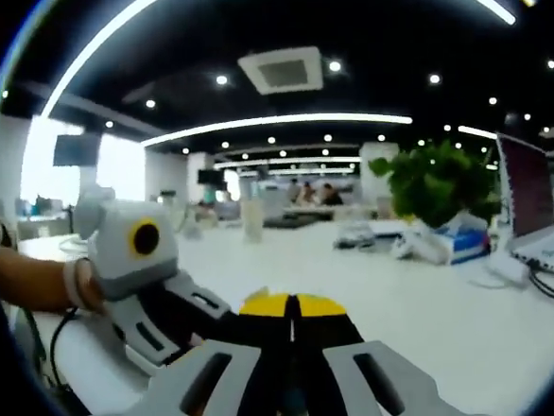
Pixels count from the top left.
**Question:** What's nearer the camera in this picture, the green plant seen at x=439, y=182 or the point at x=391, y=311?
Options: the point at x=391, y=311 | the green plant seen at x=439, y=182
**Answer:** the point at x=391, y=311

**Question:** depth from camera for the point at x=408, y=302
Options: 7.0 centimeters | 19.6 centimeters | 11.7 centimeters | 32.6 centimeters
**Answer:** 19.6 centimeters

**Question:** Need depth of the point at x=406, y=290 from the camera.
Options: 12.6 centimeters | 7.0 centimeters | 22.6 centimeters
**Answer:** 22.6 centimeters

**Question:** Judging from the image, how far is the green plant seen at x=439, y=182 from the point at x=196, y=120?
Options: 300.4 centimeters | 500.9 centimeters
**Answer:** 500.9 centimeters

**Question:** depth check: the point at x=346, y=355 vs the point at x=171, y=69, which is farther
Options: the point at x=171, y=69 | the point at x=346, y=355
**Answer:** the point at x=171, y=69

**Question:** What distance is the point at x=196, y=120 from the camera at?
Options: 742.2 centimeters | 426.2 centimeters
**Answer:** 426.2 centimeters

